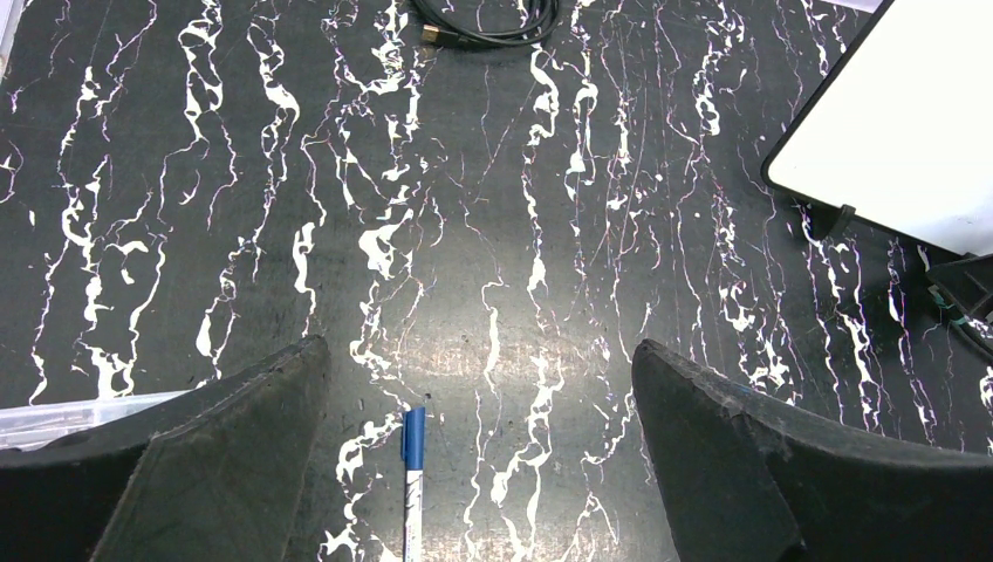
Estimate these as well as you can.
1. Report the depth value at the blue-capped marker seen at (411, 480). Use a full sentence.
The camera's distance to the blue-capped marker seen at (411, 480) comes out to 13.3 inches.
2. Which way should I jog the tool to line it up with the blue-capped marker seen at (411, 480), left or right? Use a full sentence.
Measured against the claw, the blue-capped marker seen at (411, 480) lies left.
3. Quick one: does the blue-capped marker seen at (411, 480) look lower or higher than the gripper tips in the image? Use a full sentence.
In the image, the blue-capped marker seen at (411, 480) appears lower than the gripper tips.
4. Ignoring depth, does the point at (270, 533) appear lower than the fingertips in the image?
Yes.
